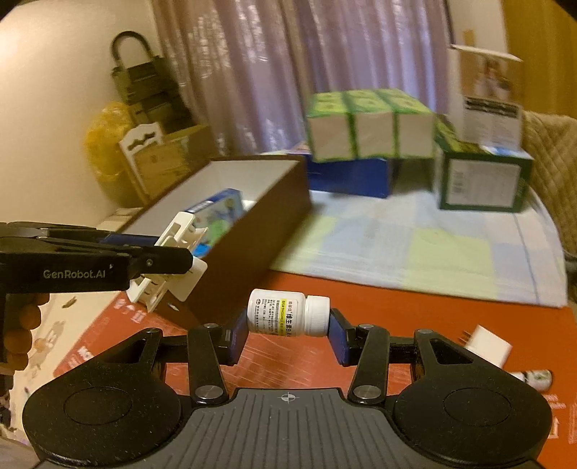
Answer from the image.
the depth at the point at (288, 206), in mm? 475
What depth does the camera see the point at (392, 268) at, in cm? 40.0
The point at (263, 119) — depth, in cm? 168.8
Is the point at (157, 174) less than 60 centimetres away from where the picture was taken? No.
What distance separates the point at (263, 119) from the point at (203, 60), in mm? 648
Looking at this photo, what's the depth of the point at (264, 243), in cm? 42.6
